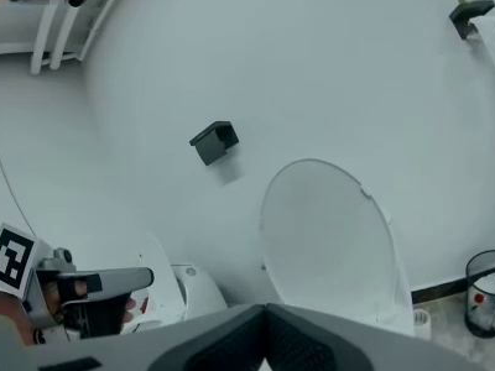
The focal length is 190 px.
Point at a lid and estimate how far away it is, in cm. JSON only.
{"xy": [329, 249], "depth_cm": 45.3}
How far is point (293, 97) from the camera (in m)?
0.617
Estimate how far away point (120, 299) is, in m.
0.187
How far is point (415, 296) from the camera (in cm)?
67.5
